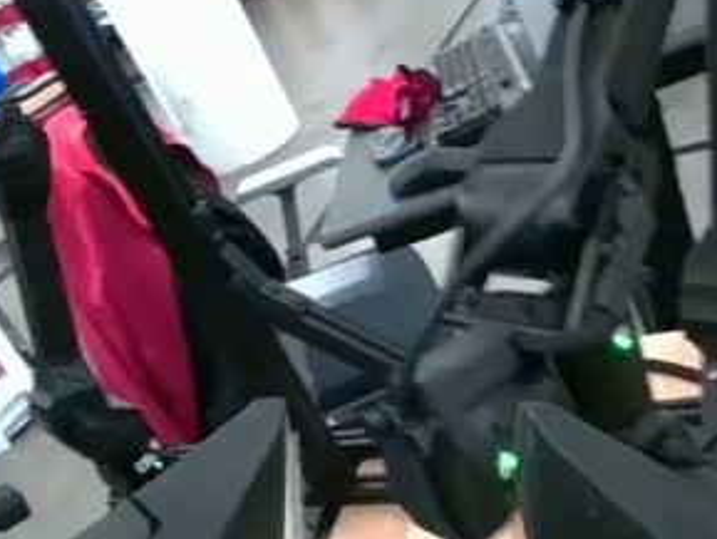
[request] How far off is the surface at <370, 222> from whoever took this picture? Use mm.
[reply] 1010 mm.
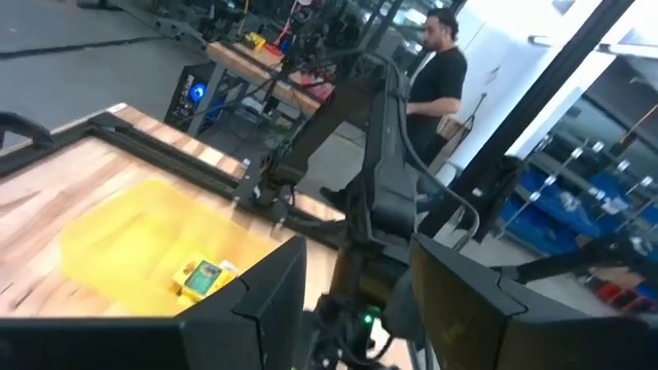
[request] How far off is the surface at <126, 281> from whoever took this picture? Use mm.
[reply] 411 mm.
